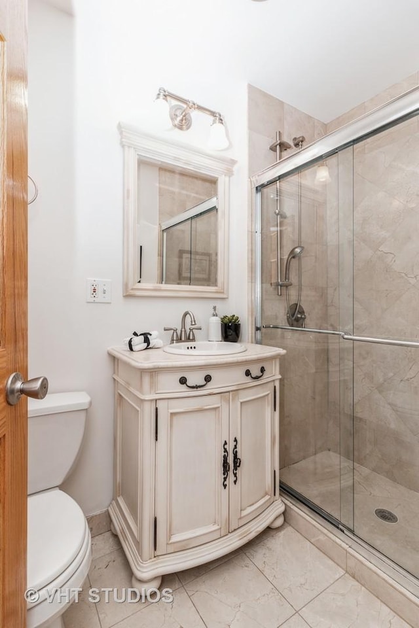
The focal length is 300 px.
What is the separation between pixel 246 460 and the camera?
1296mm

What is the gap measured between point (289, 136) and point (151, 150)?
109 centimetres

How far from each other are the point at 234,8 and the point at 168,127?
0.60 metres

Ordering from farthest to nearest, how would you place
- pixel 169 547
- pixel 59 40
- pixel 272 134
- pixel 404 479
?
1. pixel 272 134
2. pixel 404 479
3. pixel 59 40
4. pixel 169 547

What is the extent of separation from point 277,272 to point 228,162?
0.73 meters

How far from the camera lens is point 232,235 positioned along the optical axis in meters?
1.88

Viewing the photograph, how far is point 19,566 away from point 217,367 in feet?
2.61

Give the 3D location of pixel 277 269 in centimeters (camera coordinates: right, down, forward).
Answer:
(42, -27, 183)

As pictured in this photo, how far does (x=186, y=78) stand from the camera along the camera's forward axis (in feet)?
5.60

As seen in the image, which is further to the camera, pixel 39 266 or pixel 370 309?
pixel 370 309

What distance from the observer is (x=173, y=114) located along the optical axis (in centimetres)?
164

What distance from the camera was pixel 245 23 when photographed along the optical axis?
4.94ft

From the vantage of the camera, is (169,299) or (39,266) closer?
(39,266)

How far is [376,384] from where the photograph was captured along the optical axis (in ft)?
5.80

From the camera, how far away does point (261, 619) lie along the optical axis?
1.04 metres

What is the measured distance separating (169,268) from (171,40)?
3.94ft

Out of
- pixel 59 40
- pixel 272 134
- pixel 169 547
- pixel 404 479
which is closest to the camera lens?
pixel 169 547

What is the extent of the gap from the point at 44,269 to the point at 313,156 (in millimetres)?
1426

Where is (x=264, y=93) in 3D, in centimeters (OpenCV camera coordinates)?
(36, -145, 197)

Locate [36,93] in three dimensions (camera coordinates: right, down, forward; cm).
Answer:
(-75, -96, 130)

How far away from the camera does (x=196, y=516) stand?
3.83ft

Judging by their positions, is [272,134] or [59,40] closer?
[59,40]

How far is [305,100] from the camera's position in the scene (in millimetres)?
2068
